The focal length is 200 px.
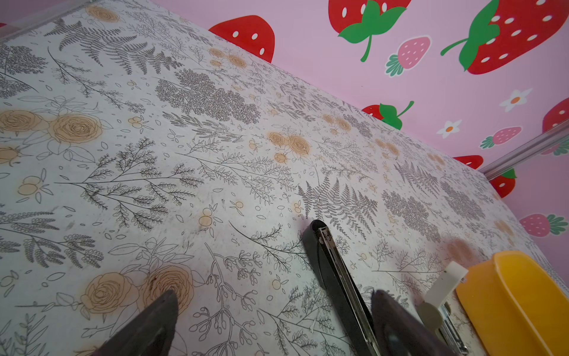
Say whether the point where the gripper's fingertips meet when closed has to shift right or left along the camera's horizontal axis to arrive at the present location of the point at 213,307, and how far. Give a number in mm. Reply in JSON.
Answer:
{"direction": "left", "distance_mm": 53}

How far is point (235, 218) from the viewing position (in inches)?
8.74

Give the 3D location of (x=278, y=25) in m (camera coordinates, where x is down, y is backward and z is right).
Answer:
(-0.342, -0.450, 0.004)

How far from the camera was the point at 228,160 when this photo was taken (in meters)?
0.262

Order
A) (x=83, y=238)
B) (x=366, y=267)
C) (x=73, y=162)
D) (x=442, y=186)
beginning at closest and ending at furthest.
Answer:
(x=83, y=238)
(x=73, y=162)
(x=366, y=267)
(x=442, y=186)

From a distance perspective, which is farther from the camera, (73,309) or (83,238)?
(83,238)

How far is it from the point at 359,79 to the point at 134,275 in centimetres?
59.6

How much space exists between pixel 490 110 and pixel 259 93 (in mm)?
675

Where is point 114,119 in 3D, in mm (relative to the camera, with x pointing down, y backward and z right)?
(-72, -227, -185)

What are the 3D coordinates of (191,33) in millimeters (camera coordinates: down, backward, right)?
(-286, -397, -170)

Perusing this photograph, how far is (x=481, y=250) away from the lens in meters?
0.405

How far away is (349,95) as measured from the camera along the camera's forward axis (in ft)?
1.827

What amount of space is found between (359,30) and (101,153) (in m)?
0.535

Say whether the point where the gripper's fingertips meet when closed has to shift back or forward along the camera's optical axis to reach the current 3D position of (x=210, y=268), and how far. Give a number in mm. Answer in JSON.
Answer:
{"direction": "forward", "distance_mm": 91}

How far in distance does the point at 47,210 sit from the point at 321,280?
9.97 inches

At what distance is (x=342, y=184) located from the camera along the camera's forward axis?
1.098 ft

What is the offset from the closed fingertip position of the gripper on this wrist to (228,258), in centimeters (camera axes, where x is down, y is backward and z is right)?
(1.5, -10.2, -4.6)

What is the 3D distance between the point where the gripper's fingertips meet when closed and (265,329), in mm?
107

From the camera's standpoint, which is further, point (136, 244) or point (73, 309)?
point (136, 244)

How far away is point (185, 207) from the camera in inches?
8.11

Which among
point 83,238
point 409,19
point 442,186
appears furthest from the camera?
point 442,186

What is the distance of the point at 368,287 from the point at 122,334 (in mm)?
254

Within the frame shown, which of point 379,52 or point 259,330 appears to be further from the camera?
point 379,52

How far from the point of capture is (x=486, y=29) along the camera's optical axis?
439mm

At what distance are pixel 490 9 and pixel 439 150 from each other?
0.366 metres

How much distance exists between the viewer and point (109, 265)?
15.7cm

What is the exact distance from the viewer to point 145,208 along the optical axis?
189 mm
